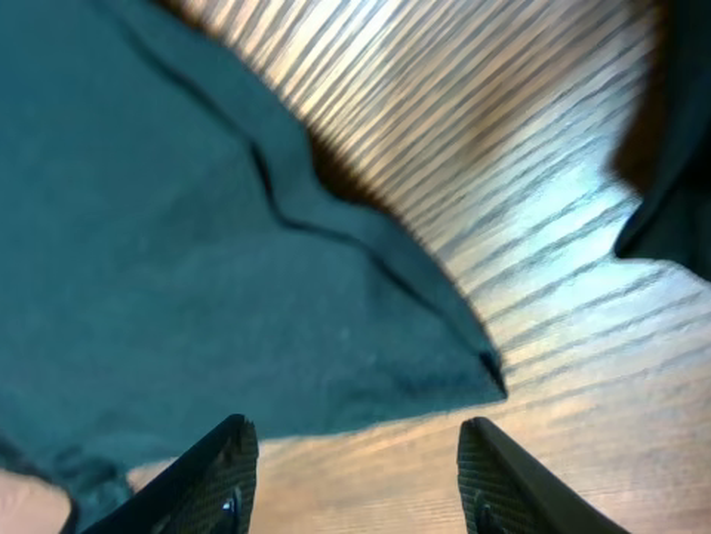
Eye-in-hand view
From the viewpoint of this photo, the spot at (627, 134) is 3.8in away.
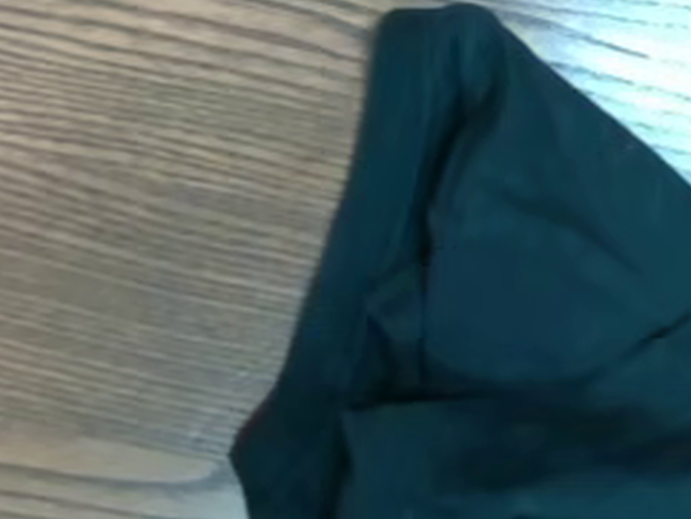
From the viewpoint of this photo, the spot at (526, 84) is 11.0in away.
